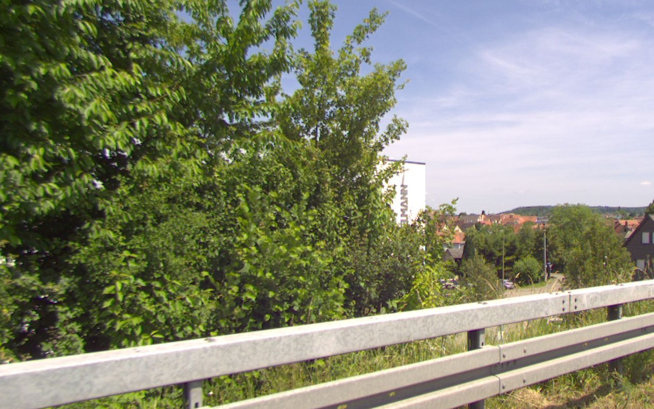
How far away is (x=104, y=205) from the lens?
252 inches

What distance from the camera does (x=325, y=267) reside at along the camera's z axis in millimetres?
6682

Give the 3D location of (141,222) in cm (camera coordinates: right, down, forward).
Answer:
(-215, 21, 648)

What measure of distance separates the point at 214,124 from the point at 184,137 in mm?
455

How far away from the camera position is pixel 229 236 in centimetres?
635

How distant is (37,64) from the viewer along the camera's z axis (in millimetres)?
5169

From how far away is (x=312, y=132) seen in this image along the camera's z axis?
7.95 m

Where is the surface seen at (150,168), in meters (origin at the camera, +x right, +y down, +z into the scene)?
(-1.83, -0.36, 5.84)

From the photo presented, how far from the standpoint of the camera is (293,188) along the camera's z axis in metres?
7.05

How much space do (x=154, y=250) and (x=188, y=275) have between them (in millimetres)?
431

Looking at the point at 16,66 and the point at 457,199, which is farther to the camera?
the point at 457,199

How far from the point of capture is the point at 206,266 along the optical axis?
6.42 metres

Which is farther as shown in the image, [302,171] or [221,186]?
[302,171]

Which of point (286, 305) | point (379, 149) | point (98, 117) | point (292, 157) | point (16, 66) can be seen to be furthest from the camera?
point (379, 149)

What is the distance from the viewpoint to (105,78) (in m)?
5.49

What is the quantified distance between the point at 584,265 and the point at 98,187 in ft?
102

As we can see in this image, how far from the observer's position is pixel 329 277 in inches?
268

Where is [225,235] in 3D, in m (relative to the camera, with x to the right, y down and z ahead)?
(-1.19, 0.36, 6.44)

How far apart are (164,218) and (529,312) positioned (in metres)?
58.2

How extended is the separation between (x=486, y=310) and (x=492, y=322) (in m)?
0.97

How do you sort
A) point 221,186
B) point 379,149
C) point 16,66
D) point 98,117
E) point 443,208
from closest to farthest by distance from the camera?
point 16,66
point 98,117
point 221,186
point 443,208
point 379,149

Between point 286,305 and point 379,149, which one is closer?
point 286,305

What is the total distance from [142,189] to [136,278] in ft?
3.16
